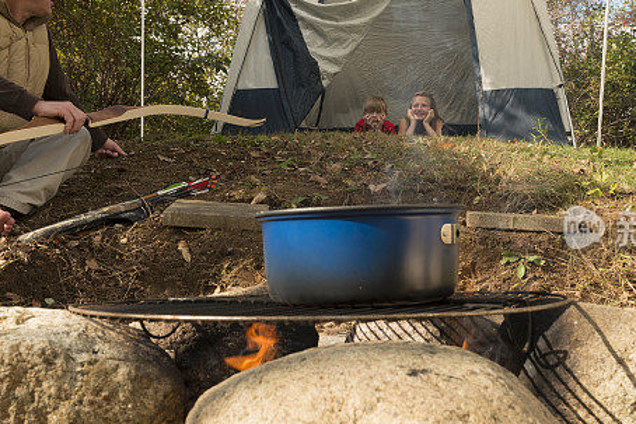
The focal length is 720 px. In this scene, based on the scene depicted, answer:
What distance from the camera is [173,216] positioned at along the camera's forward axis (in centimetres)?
359

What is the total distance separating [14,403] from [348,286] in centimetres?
87

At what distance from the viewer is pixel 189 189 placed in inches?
153

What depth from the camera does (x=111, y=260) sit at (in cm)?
340

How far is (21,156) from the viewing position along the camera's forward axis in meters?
3.72

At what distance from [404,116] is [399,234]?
21.8 ft

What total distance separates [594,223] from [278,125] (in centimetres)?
424

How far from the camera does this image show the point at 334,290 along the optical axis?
1.87 m

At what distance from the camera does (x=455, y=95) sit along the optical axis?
850 centimetres

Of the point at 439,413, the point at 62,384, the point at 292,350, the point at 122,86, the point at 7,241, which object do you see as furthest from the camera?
the point at 122,86

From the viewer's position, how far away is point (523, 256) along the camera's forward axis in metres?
3.32

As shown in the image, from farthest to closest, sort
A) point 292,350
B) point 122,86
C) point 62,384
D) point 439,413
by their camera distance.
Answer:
1. point 122,86
2. point 292,350
3. point 62,384
4. point 439,413

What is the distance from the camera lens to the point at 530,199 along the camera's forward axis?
395 cm

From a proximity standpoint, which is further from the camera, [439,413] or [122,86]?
[122,86]

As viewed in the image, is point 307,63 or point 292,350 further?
point 307,63

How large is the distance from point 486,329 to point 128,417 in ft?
3.95

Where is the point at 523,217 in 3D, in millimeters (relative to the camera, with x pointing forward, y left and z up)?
(3508, -998, -28)

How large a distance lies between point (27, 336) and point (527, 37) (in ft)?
21.5

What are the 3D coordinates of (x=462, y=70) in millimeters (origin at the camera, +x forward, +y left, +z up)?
(8389, -1679, 1638)

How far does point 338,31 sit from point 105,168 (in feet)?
11.9

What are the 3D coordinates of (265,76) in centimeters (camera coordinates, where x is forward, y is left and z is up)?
(734, 54, 138)

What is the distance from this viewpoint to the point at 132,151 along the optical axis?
4.89 meters

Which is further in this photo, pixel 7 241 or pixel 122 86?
pixel 122 86
